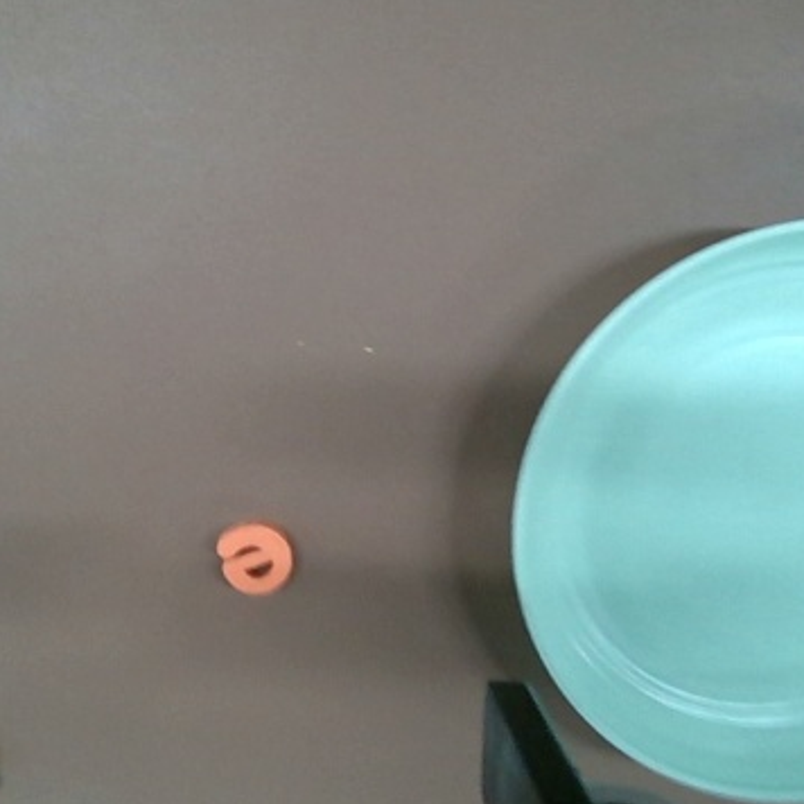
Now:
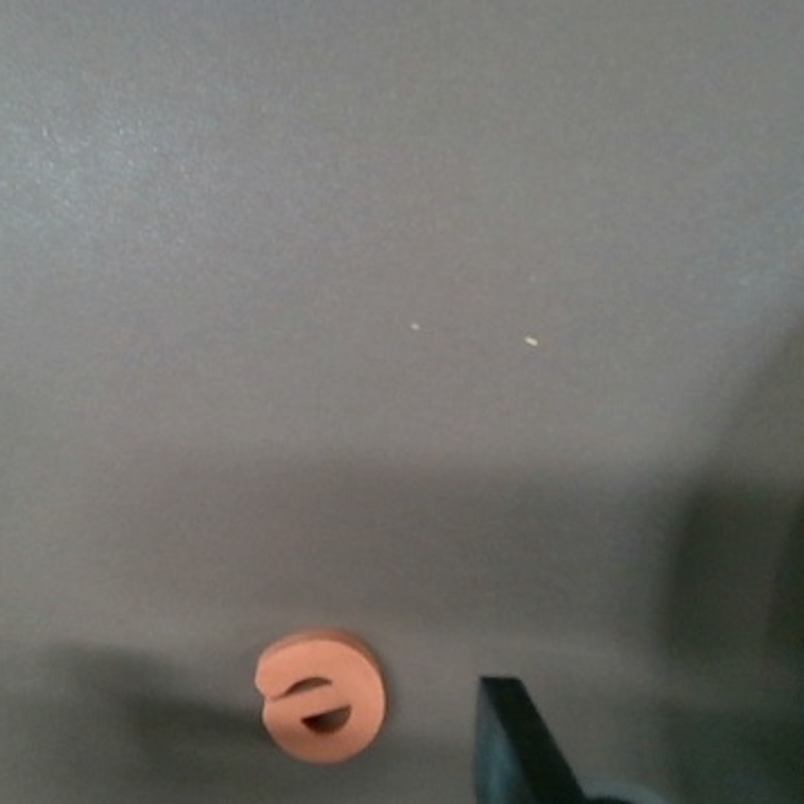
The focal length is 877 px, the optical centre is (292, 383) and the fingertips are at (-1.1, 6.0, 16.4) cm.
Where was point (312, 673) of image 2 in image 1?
[250, 544]
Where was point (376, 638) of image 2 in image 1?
[286, 521]
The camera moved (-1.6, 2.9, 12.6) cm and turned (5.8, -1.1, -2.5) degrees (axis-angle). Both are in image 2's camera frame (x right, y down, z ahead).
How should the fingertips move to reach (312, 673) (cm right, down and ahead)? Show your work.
Match in image 1: (250, 544)
Lens distortion: small
Without the rotation = (250, 544) rotated by (-5.8, 1.1, 2.5) degrees = (257, 636)
Parallax in x = 257 - 312 = -55 px
Pixels from centre = 257 - 292 = -35 px
Depth = (focal length * move right - pixels from centre * move ahead) / parallax = (877 * (-1.6) - (-35) * 12.6) / (-55) = (-1403.2 - (-441)) / (-55) = -962.2 / (-55) = 17.5 cm
Right of the camera = (x - centre x) * depth / focal length = (312 - 292) * 17.5 / 877 = 0.4 cm
Down from the camera = (y - centre y) * depth / focal length = (673 - 383) * 17.5 / 877 = 5.8 cm
From the fingertips = (right, down, depth) - fingertips = (0.4, 5.8, 17.5) - (-1.1, 6.0, 16.4) = (1.5, -0.2, 1.1) cm
Is that point where the fingertips would close? maybe
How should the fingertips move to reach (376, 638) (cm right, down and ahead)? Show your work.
Match in image 1: (286, 521)
Lens distortion: small
Without the rotation = (286, 521) rotated by (-5.8, 1.1, 2.5) degrees = (295, 614)
Parallax in x = 295 - 376 = -81 px
Pixels from centre = 295 - 292 = 3 px
Depth = (focal length * move right - pixels from centre * move ahead) / parallax = (877 * (-1.6) - 3 * 12.6) / (-81) = (-1403.2 - 37.8) / (-81) = -1441 / (-81) = 17.8 cm
Right of the camera = (x - centre x) * depth / focal length = (376 - 292) * 17.8 / 877 = 1.7 cm
Down from the camera = (y - centre y) * depth / focal length = (638 - 383) * 17.8 / 877 = 5.2 cm
From the fingertips = (right, down, depth) - fingertips = (1.7, 5.2, 17.8) - (-1.1, 6.0, 16.4) = (2.8, -0.8, 1.4) cm
Is that point where the fingertips would close? maybe
